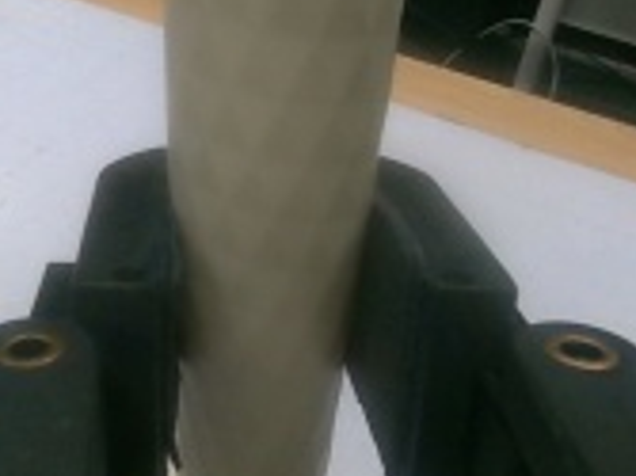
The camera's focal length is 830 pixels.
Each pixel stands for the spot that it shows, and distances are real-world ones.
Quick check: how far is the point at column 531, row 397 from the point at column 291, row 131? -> Approx. 31 mm.
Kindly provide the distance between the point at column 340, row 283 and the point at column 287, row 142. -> Approx. 21 mm.
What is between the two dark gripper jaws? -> A beige, rounded, column-like object is between the jaws.
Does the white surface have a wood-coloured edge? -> Yes, a wood-coloured strip runs along the edge of the white surface.
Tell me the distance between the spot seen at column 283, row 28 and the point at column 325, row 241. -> Approx. 24 mm.
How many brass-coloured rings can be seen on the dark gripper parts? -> Two
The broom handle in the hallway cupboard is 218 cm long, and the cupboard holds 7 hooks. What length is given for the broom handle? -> 218 cm
